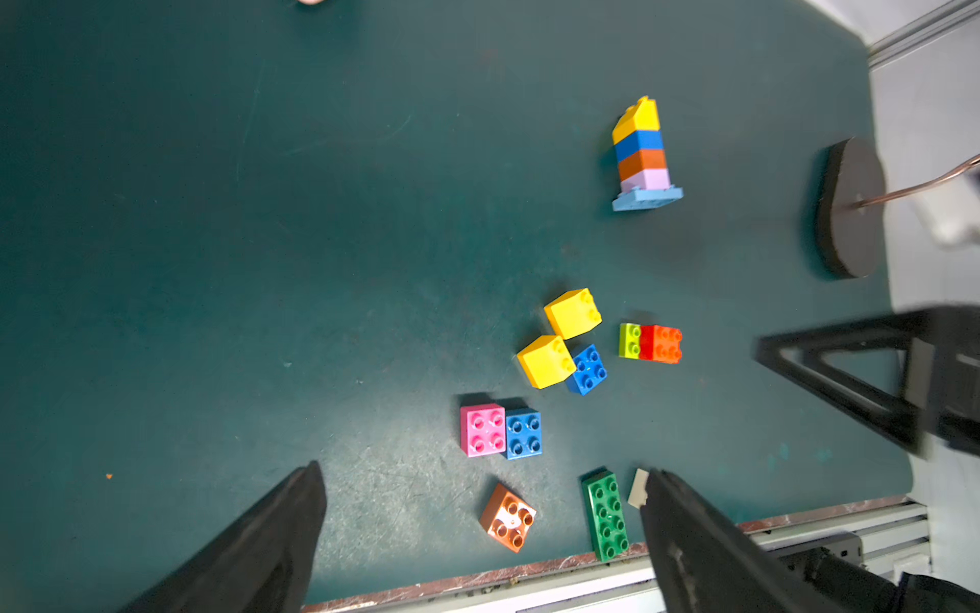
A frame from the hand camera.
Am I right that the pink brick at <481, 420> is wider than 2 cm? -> Yes
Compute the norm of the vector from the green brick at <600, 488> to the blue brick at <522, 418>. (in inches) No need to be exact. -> ~4 in
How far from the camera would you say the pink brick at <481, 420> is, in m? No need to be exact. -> ~0.26 m
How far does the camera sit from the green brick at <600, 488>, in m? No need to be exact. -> ~0.30 m
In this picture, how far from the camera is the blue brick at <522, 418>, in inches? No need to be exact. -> ~11 in
